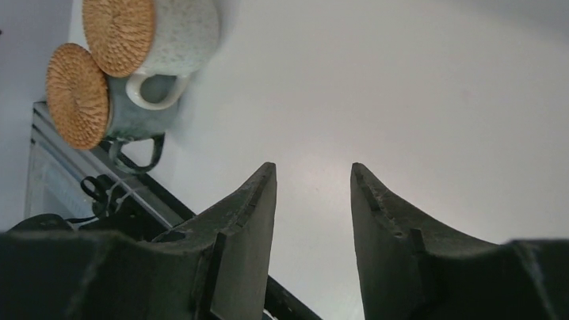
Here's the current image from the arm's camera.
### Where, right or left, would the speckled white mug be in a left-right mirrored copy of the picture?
Right

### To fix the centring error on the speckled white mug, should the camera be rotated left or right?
Left

